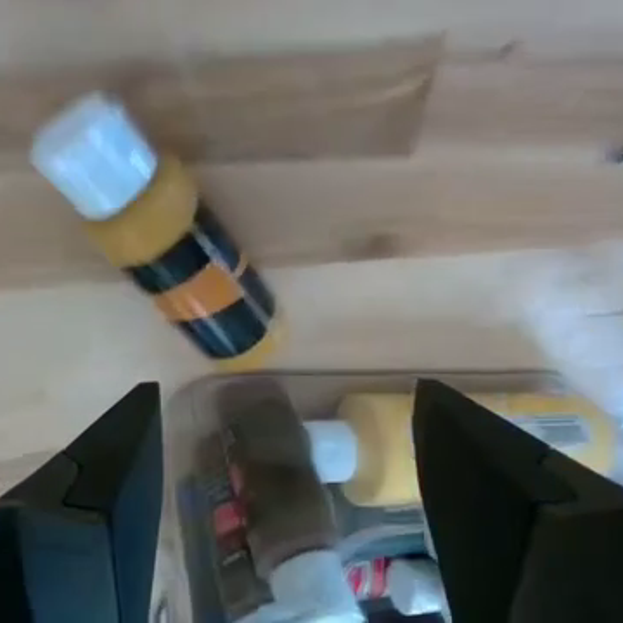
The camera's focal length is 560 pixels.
The width across the white cap seen at 94,156 works out to 3.0 centimeters.
The orange-and-black paint bottle seen at 154,231 sits 16.7 centimeters from the camera.
The orange-and-black paint bottle seen at 154,231 and the white cap seen at 94,156 sit about 2.7 centimeters from each other.
